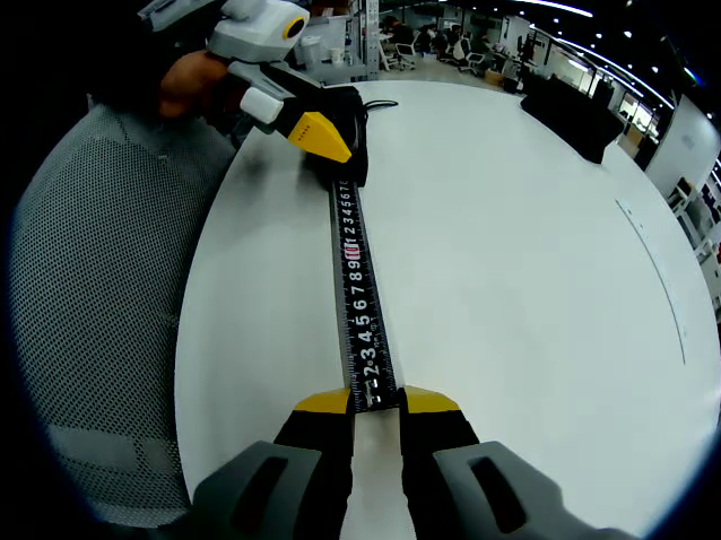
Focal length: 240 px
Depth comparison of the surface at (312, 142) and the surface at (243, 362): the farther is the surface at (312, 142).
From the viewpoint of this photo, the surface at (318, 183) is 222 millimetres away.
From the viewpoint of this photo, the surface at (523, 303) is 145 millimetres away.
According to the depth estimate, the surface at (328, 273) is 167 millimetres from the camera.
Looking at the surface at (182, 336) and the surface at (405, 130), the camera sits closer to the surface at (182, 336).
